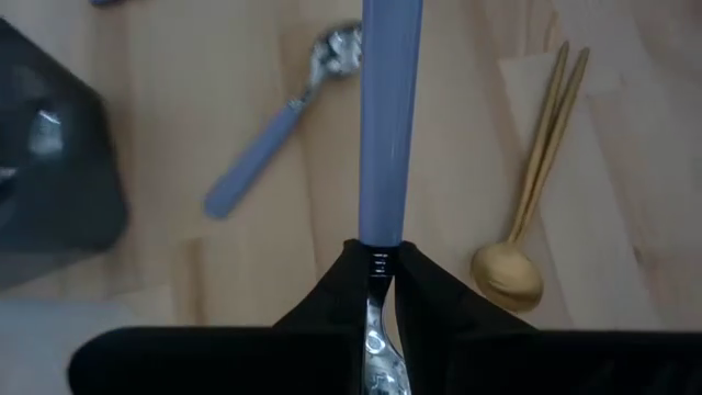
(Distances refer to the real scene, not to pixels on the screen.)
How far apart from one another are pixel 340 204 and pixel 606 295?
16.4 cm

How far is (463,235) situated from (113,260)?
22.4 centimetres

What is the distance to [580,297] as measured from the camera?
0.668 feet

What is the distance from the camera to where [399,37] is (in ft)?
0.267

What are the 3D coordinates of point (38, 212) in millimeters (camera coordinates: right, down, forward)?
(-148, 5, 165)

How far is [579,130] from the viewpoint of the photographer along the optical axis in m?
0.221

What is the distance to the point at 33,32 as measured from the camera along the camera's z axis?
10.52 inches

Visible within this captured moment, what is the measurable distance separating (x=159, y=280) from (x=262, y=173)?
0.307 ft

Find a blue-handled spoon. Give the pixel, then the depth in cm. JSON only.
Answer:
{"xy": [389, 121], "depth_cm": 8.8}

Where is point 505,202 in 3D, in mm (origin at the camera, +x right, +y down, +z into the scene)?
(93, 1, 217)

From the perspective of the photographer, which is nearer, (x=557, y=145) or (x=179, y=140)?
(x=557, y=145)

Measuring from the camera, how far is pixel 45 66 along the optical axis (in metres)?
0.196

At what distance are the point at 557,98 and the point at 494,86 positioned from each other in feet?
0.132

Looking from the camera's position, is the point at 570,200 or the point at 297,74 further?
the point at 297,74

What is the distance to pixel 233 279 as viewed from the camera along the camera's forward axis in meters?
0.221

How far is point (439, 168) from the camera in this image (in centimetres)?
22.4

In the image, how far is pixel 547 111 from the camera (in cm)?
22.2
